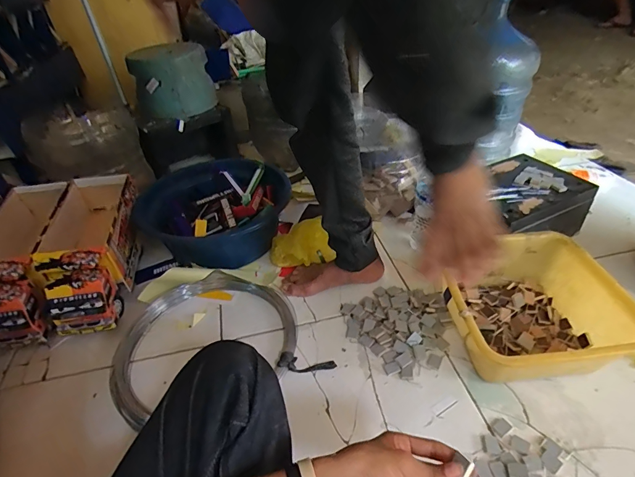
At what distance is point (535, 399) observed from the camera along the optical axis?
1.931ft

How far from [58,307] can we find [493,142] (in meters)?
1.092

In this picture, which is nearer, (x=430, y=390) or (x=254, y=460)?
(x=254, y=460)

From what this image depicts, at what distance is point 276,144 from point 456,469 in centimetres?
96.6

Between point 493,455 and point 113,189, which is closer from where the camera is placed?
point 493,455

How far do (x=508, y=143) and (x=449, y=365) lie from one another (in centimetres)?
69.5

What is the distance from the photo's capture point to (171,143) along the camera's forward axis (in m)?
1.085

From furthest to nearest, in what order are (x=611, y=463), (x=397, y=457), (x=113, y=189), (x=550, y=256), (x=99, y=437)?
(x=113, y=189), (x=550, y=256), (x=99, y=437), (x=611, y=463), (x=397, y=457)

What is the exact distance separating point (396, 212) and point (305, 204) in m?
0.234

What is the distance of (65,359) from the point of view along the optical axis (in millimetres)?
698

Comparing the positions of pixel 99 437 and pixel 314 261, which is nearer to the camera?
pixel 99 437

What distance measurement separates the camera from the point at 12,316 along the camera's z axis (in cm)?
66.0

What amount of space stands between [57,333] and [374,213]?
28.24 inches

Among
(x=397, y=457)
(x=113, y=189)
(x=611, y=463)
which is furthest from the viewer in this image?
(x=113, y=189)

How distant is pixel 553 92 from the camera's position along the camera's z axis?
2024mm

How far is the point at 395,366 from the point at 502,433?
0.591ft

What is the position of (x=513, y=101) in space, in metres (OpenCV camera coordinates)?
(0.511, -0.358, 0.967)

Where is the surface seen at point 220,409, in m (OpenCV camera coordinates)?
(-0.100, 0.177, 0.384)

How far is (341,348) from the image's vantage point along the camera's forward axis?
2.234ft

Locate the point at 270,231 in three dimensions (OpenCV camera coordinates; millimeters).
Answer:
(-105, -16, 832)

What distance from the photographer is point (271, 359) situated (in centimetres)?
68.0

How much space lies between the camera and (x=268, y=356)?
684 mm

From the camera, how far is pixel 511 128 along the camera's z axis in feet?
3.292
